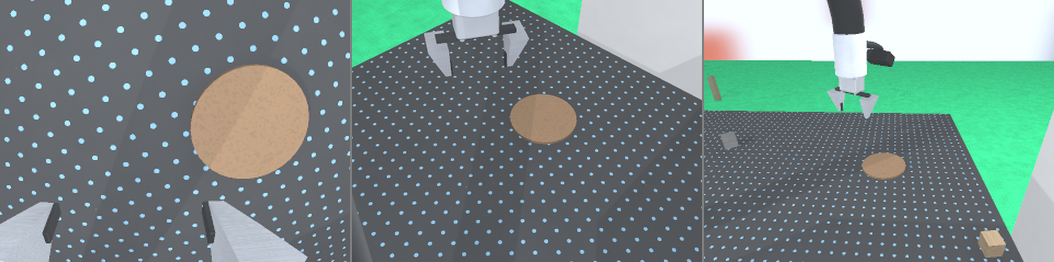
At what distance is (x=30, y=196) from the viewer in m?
0.23

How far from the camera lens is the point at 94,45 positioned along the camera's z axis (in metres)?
0.18

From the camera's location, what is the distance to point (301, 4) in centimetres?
17.5

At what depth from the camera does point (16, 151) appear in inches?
8.27

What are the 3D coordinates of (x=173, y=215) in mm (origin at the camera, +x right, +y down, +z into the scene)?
(0, 74, 248)

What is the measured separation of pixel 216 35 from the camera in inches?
7.22

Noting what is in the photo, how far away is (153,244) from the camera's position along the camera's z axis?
264 millimetres

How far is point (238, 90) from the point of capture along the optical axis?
0.20 meters

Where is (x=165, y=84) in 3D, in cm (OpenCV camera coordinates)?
(-0.6, -3.1, 19.6)

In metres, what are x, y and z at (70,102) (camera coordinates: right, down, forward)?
(-0.073, -0.021, 0.197)

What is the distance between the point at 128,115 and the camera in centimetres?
20.4

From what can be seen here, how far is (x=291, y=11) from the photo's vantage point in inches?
6.98
